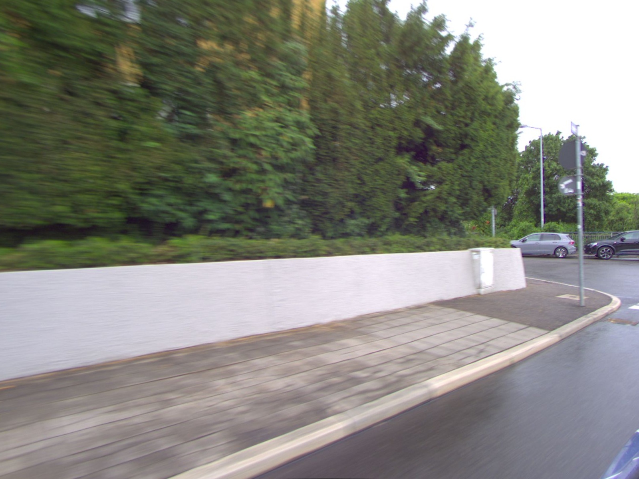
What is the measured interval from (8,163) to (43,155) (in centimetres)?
31

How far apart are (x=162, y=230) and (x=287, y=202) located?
1.93m

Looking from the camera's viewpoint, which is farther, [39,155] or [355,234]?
[355,234]

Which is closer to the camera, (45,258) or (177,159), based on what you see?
(45,258)

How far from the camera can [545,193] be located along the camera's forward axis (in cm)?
2708

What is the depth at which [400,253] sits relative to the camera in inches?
289

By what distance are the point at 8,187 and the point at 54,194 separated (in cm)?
40

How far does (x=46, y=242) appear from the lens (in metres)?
4.43

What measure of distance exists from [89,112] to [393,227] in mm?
6153

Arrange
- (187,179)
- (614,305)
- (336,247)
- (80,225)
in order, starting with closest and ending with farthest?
(80,225) < (187,179) < (336,247) < (614,305)

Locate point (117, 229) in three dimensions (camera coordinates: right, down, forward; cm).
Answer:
(-270, -13, 538)

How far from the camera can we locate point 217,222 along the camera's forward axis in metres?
6.50

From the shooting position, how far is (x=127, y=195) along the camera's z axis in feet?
15.9

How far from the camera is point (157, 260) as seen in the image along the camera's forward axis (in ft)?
16.8

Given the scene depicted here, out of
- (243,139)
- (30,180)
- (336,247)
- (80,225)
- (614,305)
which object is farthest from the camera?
(614,305)

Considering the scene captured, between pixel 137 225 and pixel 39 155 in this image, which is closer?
pixel 39 155

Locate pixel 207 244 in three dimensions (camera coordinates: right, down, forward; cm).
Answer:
(-151, 7, 540)

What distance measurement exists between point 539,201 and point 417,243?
78.4 feet

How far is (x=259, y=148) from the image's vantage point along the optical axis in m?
5.78

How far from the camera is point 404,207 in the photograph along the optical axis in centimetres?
875

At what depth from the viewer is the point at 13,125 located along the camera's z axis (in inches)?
160

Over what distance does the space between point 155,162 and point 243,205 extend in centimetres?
164

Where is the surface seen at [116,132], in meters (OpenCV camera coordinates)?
(-2.48, -1.27, 4.92)
